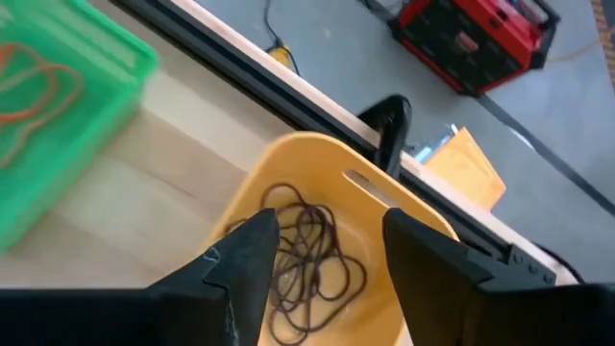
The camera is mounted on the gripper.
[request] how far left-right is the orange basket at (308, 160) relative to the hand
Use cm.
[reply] left: 0.9
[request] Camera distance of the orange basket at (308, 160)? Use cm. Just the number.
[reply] 19.9
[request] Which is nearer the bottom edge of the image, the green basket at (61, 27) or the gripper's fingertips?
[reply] the gripper's fingertips
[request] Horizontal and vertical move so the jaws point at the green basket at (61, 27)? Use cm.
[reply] left: 16.3, up: 7.1
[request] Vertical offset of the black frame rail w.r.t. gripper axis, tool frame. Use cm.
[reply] up: 7.0
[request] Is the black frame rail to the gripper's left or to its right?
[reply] left
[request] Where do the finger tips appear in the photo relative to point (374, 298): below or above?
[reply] above
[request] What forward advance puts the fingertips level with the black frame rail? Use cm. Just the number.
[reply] 15.0
